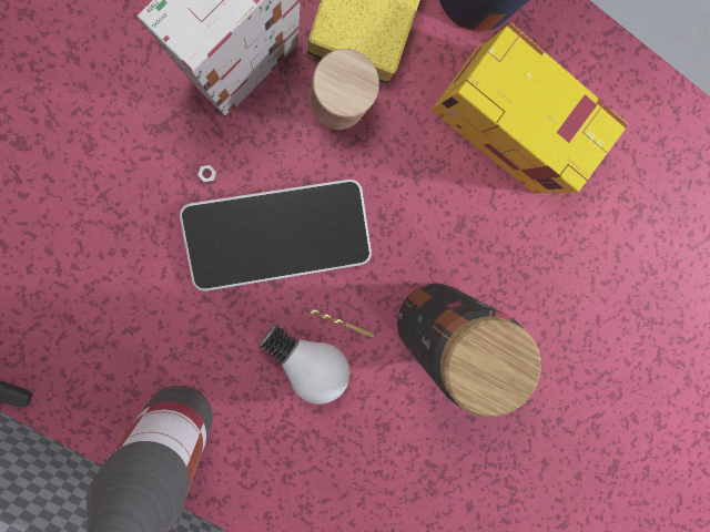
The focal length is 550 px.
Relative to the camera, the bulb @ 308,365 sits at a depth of 45.0 cm.
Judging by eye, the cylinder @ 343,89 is 40.1 cm from the camera.
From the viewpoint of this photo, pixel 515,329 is 35.4 cm away.
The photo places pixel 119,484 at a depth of 32.9 cm.
